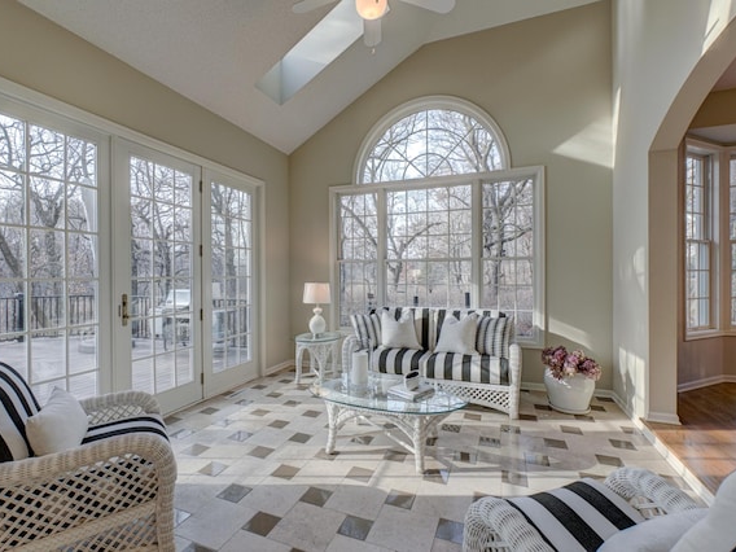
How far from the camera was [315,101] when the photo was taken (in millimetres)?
4474

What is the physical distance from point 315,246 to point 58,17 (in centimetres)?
325

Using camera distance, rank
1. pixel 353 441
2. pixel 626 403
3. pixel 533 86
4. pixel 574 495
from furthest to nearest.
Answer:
1. pixel 533 86
2. pixel 626 403
3. pixel 353 441
4. pixel 574 495

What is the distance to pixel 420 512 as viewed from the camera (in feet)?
6.57

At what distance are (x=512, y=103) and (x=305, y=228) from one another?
9.64 ft

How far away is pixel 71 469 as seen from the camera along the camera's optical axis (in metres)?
1.38

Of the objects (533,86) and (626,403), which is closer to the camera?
(626,403)

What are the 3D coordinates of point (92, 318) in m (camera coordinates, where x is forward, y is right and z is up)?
(2.75, -2.08, -0.32)

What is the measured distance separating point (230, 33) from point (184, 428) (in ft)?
10.9

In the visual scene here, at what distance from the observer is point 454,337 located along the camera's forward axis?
379 centimetres

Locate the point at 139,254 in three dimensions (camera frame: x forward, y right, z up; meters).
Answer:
(3.12, -1.95, 0.18)

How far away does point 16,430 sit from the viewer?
4.55 feet

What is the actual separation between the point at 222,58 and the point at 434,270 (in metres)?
3.13

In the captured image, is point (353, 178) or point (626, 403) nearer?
point (626, 403)

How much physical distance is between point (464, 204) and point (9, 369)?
13.8 feet

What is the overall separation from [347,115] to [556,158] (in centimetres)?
259

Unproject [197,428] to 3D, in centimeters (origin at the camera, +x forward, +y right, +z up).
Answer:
(308, -142, -127)

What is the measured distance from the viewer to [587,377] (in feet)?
11.2

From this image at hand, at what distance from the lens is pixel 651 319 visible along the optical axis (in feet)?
10.0

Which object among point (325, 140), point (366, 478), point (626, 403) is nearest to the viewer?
point (366, 478)

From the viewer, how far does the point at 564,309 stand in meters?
4.09

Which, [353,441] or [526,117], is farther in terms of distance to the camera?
[526,117]

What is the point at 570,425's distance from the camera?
319cm
